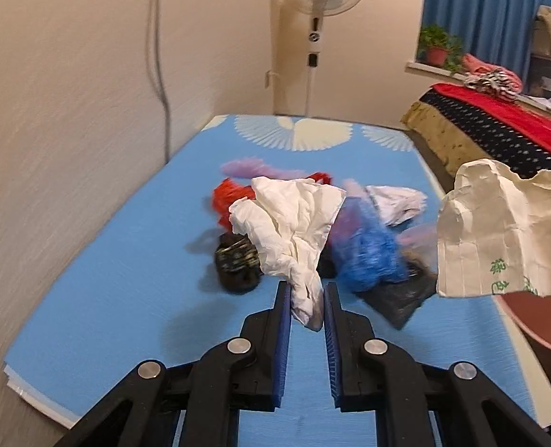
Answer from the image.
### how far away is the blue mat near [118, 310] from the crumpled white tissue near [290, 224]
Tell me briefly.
They're about 19.8 centimeters apart.

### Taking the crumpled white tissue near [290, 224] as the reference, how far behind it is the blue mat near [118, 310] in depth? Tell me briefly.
Around 9.9 centimeters deeper.

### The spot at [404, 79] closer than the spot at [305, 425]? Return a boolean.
false

